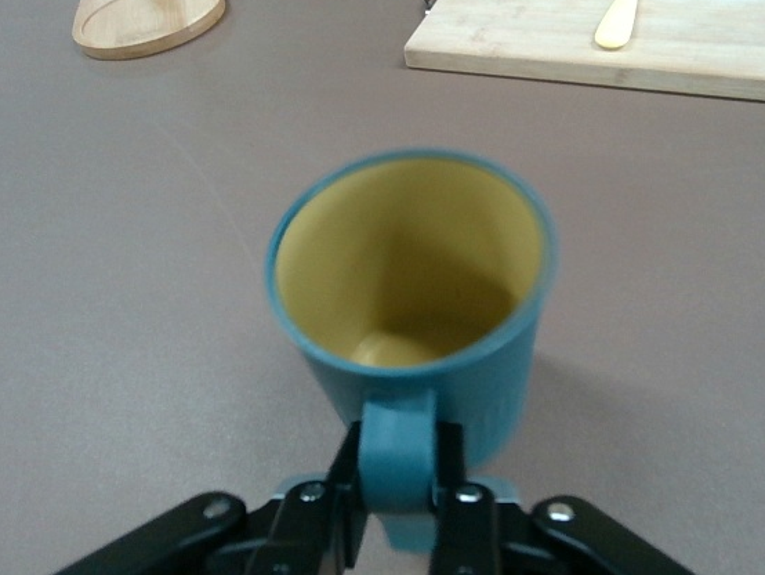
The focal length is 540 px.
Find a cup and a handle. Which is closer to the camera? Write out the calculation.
Cup: pixel (410, 267), depth ≈ 21.3 cm
Handle: pixel (616, 28), depth ≈ 36.3 cm
Compare the depths: 21.3 < 36.3
Closer: cup
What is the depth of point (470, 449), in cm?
18.0
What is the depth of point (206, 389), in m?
0.243
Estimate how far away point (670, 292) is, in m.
0.250
